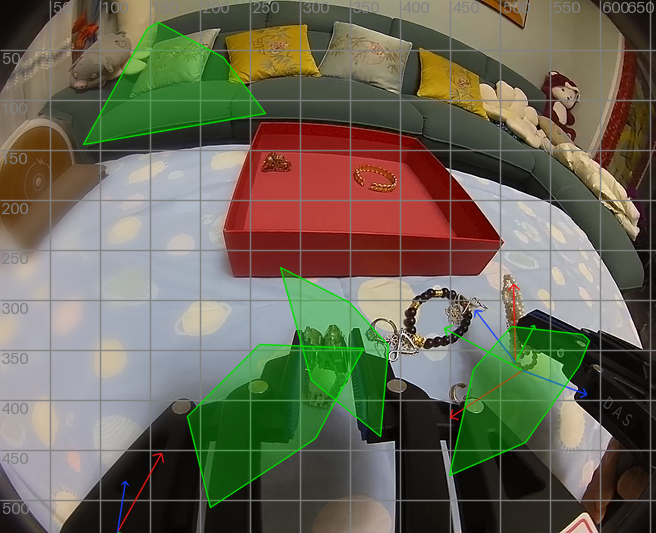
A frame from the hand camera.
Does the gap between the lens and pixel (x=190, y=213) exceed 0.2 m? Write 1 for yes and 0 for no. 1
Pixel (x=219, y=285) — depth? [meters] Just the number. 0.189
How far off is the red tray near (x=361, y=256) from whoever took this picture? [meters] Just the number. 0.191
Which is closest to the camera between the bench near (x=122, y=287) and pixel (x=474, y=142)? bench near (x=122, y=287)
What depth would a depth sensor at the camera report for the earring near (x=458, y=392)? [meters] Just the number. 0.156
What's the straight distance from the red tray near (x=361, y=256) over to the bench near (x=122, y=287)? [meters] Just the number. 0.209
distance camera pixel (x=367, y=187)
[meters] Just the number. 0.308
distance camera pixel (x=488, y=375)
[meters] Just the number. 0.166
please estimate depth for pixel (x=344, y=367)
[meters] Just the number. 0.118
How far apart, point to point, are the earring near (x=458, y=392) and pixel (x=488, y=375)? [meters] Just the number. 0.036
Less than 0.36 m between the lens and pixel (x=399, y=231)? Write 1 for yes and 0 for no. 1
